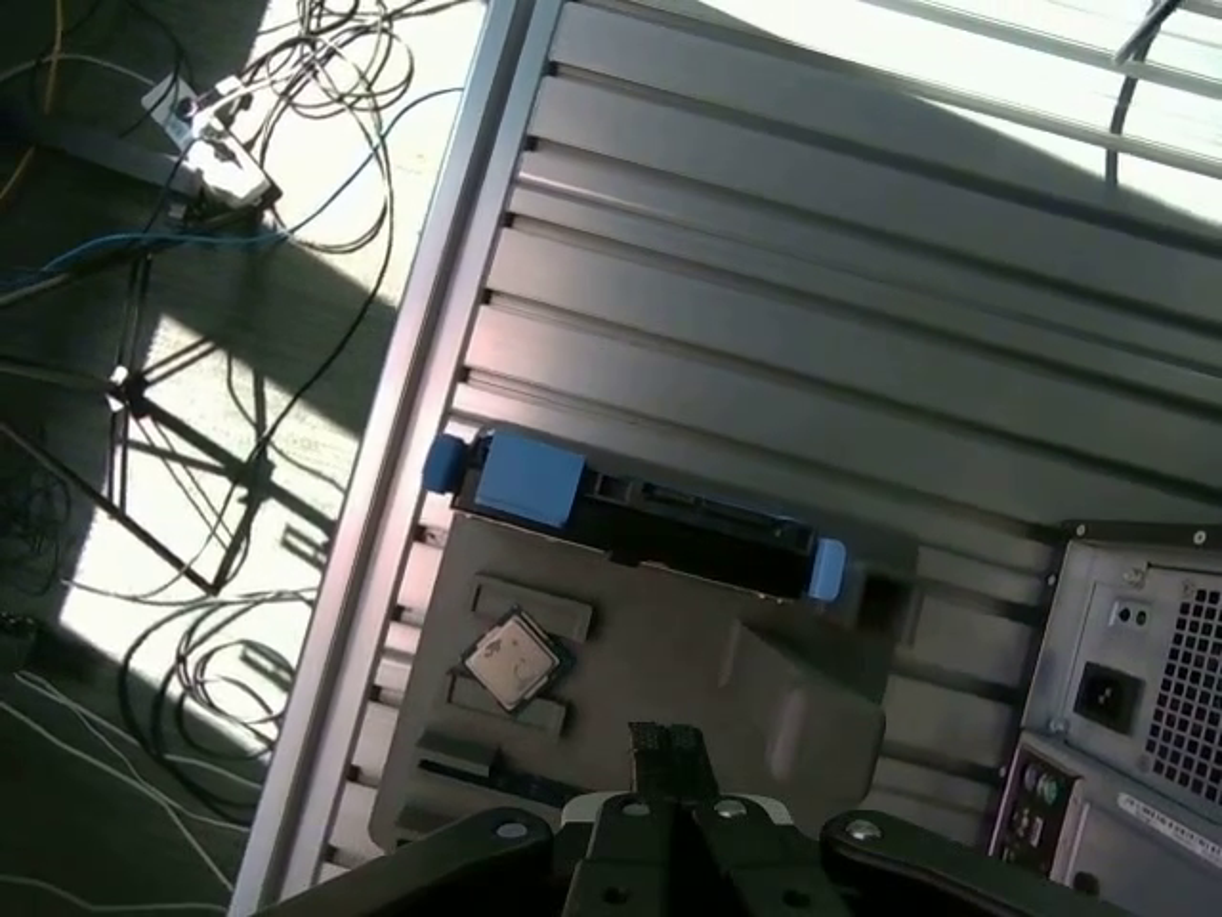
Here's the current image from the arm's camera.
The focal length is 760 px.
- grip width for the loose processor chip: 3.8 cm
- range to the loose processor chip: 34.2 cm
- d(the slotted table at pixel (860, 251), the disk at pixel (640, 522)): 23.2 cm
